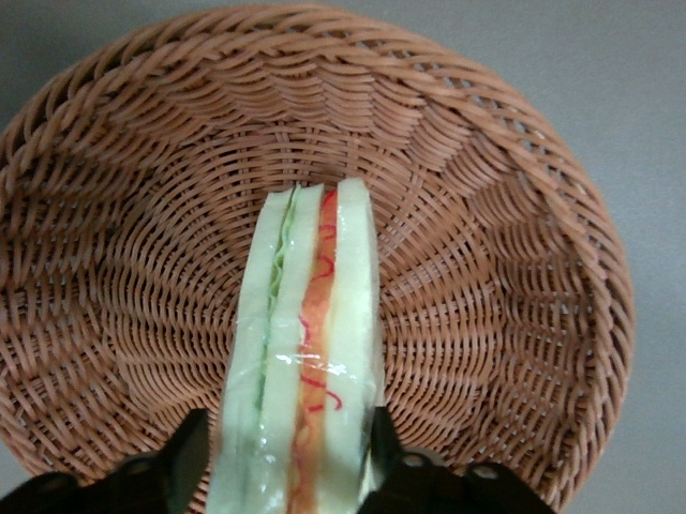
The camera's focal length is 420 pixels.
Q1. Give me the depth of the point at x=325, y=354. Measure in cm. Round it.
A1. 14 centimeters.

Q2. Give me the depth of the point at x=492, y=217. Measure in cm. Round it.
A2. 19 centimeters.

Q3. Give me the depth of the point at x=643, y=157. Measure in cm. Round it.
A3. 20 centimeters.

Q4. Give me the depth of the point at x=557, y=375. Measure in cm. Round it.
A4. 19 centimeters.

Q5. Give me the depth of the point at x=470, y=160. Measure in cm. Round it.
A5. 17 centimeters.

